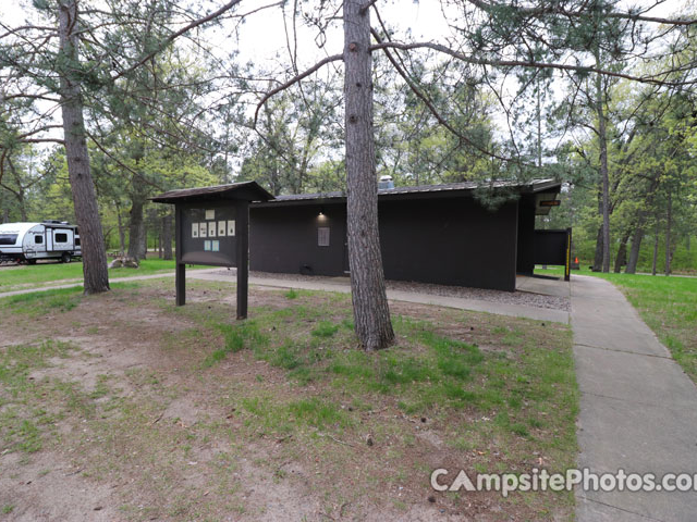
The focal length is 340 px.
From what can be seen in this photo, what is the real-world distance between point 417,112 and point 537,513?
17.3 feet

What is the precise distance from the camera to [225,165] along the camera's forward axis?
21.7 feet

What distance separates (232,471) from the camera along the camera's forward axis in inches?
81.7

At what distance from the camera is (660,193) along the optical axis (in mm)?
18187

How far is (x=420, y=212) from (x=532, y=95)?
5.76 meters

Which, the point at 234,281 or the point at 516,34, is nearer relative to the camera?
the point at 516,34

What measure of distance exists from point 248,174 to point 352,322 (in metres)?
3.90

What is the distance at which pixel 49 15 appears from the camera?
5.54 meters

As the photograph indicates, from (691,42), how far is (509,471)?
176 inches

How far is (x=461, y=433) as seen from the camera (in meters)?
2.45

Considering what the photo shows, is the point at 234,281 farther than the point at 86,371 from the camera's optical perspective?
Yes

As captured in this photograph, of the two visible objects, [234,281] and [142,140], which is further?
[234,281]

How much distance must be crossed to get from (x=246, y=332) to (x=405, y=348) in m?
2.25

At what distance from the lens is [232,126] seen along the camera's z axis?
574 cm

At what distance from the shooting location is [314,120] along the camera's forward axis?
537 cm

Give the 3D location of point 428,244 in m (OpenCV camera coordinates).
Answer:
(2.35, -0.50, 9.93)

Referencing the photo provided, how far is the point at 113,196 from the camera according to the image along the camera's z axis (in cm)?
1106

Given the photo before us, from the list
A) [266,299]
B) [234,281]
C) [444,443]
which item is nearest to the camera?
[444,443]

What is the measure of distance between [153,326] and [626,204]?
2308cm

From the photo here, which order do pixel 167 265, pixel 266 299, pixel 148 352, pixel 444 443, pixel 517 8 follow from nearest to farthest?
1. pixel 444 443
2. pixel 517 8
3. pixel 148 352
4. pixel 266 299
5. pixel 167 265

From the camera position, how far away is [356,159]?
12.7 feet

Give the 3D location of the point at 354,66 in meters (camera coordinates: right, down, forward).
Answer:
(0.07, -2.24, 3.90)

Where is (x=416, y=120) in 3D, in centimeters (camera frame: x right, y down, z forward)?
(112, -233, 559)
